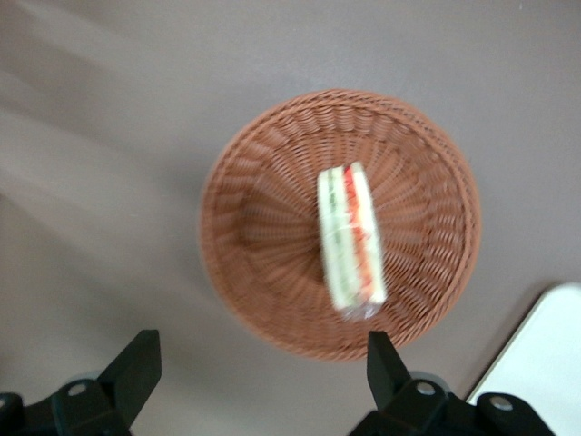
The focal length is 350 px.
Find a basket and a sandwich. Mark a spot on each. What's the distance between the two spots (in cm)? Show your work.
Basket: at (245, 228), depth ≈ 41.5 cm
Sandwich: at (349, 239), depth ≈ 32.5 cm
Offset across the image ≈ 10.9 cm
Depth offset = 41.5 − 32.5 = 9.0 cm
Straight-line distance = √(offset across the image² + depth offset²) = √(10.9² + 9.0²) = 14.1 cm
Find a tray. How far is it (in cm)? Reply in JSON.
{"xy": [545, 364], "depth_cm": 44.4}
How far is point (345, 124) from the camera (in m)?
0.37
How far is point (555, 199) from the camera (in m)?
0.40
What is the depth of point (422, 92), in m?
0.38
